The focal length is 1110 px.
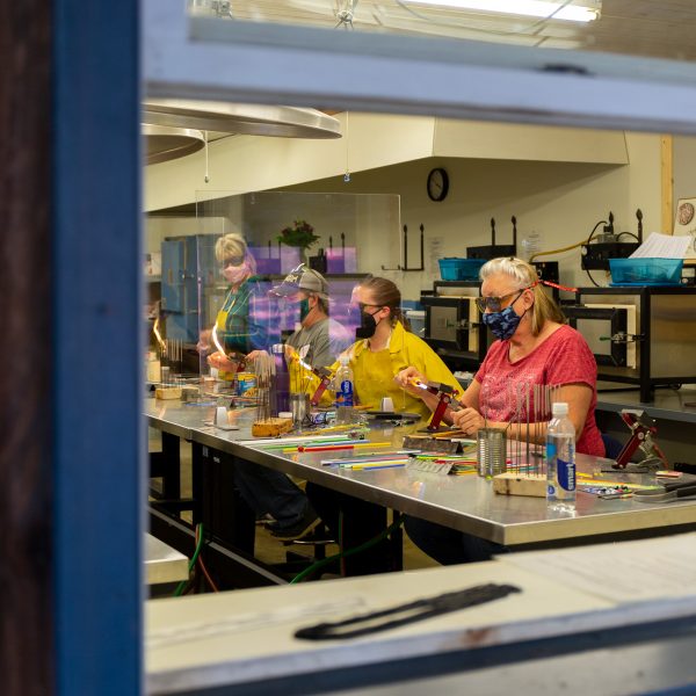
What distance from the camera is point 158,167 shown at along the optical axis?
38.0 feet

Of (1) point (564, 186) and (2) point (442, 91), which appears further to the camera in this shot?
(1) point (564, 186)

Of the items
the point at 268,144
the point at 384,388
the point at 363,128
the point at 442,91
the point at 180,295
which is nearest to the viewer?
the point at 442,91

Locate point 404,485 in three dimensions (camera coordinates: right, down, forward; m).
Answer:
(0.16, 0.39, 3.18)

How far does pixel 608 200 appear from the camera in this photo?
6984mm

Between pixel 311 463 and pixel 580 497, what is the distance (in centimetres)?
102

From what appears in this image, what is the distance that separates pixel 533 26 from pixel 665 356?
169 centimetres

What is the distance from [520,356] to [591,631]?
10.1ft

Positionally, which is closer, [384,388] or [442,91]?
[442,91]

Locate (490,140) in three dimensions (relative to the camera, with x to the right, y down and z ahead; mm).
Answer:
(865, -1261, 6750)

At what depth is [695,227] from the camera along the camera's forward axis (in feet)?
20.1

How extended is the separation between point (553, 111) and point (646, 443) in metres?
2.36

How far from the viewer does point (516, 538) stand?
2.60 meters

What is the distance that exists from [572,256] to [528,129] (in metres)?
0.88

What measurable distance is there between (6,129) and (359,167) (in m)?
6.92

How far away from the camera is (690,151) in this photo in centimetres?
625

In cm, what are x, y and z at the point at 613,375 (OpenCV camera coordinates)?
(131, 13, 549)

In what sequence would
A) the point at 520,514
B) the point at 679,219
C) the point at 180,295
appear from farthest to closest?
the point at 180,295
the point at 679,219
the point at 520,514

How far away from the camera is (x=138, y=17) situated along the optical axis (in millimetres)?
931

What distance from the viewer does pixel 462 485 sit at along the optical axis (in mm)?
3160

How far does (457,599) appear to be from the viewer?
1.29 meters

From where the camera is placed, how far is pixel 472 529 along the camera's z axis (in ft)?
8.86
